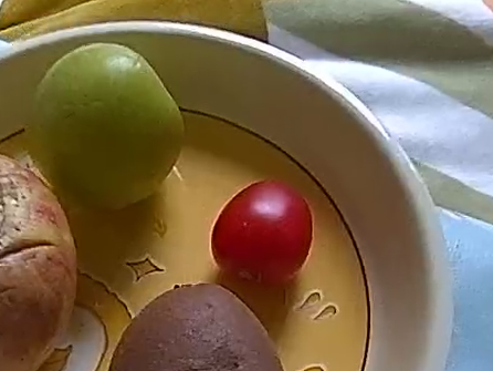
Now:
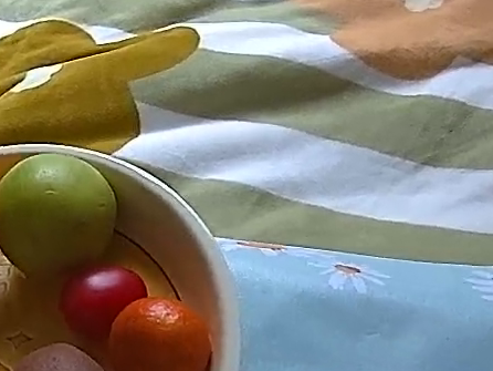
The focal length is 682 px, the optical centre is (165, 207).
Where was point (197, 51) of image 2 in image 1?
out of view
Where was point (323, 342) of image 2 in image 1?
out of view
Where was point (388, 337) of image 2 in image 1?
out of view
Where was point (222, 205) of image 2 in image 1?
hidden
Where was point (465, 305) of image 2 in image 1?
out of view
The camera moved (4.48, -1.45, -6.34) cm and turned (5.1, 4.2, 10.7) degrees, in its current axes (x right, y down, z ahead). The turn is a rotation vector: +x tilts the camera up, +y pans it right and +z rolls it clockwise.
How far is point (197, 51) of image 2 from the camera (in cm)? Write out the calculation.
Match in image 1: out of view, so can't triangulate
Depth by eye ≈ 62.4 cm
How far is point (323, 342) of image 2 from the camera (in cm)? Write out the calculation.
Match in image 1: out of view, so can't triangulate
Depth by eye ≈ 27.1 cm
